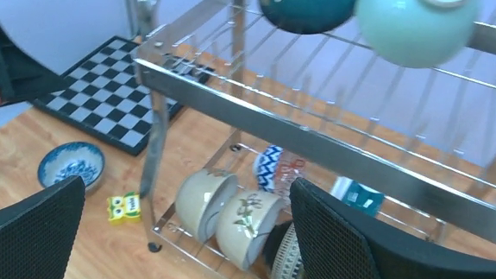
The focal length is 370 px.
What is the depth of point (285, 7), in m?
0.40
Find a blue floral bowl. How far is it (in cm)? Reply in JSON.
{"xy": [75, 159], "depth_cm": 70.9}
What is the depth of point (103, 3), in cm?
96.7
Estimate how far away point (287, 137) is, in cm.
29.6
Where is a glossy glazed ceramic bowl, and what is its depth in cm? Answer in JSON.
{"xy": [417, 3], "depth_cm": 34.4}
